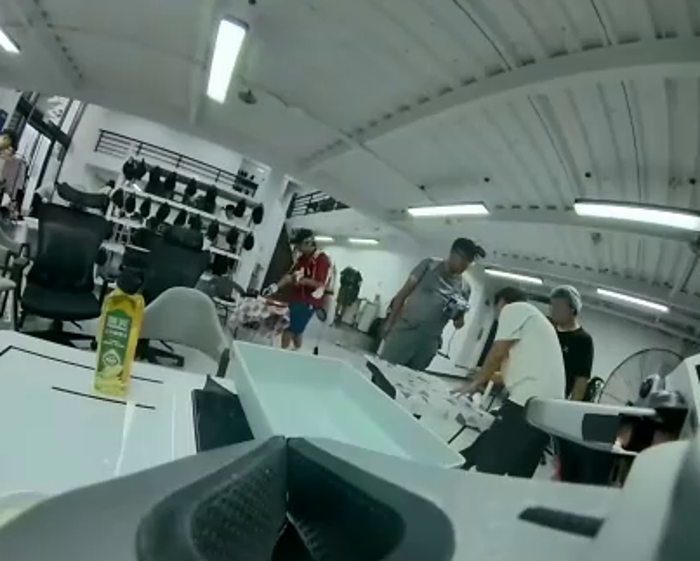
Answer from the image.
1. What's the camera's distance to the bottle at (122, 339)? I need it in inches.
9.0
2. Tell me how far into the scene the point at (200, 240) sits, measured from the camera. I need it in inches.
69.8
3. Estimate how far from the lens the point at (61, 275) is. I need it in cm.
104.5
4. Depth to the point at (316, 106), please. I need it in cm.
265.8
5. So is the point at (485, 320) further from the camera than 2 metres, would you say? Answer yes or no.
yes
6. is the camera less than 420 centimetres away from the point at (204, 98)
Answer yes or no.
yes
